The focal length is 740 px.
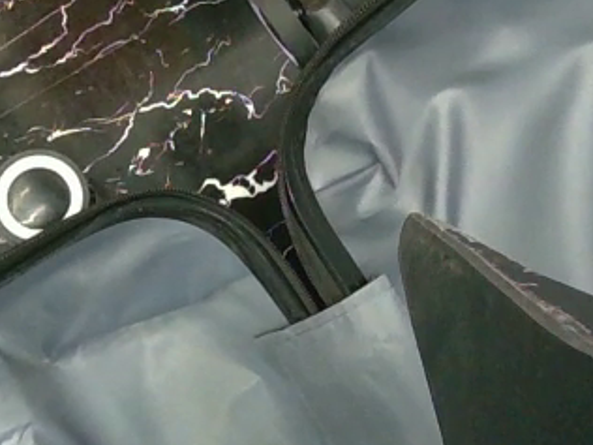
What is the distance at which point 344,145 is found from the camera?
1.112 feet

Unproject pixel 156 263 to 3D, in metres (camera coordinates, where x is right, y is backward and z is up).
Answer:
(-0.070, -0.365, -0.020)

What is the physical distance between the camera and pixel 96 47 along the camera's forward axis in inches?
18.04

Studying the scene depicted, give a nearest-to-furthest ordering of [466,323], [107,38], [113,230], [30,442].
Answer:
1. [466,323]
2. [113,230]
3. [30,442]
4. [107,38]

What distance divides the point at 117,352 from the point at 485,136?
0.229m

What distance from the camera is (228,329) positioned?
410 mm

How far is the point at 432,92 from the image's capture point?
1.144 ft

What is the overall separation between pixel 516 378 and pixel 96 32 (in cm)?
41.7

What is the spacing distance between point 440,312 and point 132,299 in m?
0.274

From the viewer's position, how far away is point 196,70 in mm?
483

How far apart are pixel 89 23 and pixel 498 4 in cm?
26.5

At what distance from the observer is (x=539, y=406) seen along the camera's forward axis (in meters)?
0.096

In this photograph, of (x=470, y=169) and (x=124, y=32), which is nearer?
(x=470, y=169)

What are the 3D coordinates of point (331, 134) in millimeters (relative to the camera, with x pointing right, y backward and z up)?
(15, -333, 40)

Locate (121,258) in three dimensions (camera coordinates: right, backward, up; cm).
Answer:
(-8.6, -35.4, -1.7)

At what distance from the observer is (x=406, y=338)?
0.339 m

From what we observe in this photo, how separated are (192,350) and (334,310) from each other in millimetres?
118

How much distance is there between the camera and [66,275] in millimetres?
354

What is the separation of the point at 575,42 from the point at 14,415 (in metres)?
0.324

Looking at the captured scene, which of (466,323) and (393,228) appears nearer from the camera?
(466,323)

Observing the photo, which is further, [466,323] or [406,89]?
[406,89]

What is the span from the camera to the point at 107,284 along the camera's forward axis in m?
0.366

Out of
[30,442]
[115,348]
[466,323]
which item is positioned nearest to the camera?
[466,323]
